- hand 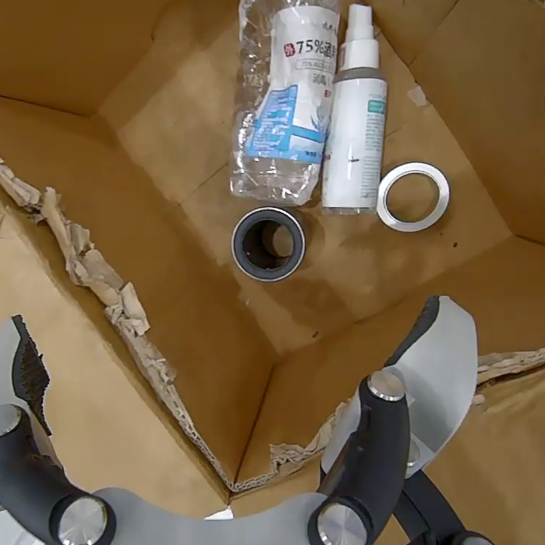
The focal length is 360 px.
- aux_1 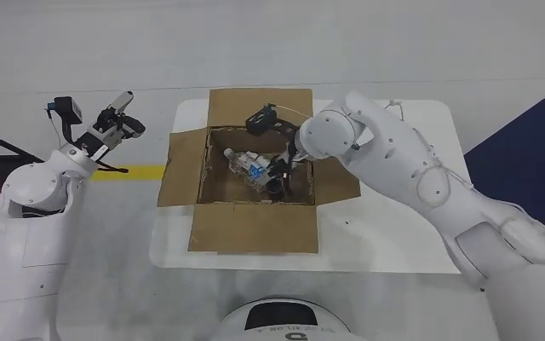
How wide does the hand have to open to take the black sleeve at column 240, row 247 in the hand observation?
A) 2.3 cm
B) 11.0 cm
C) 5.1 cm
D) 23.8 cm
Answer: C
